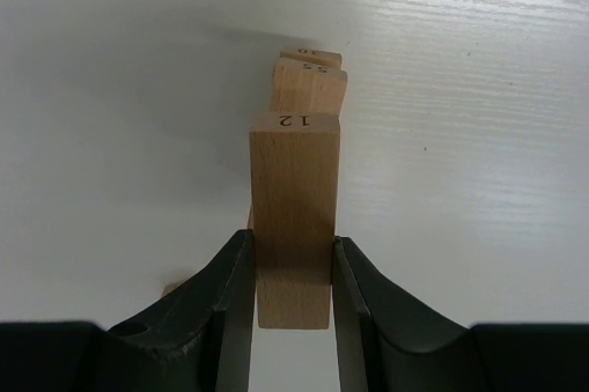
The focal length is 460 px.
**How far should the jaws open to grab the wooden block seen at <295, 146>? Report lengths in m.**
Somewhere near 0.024 metres.

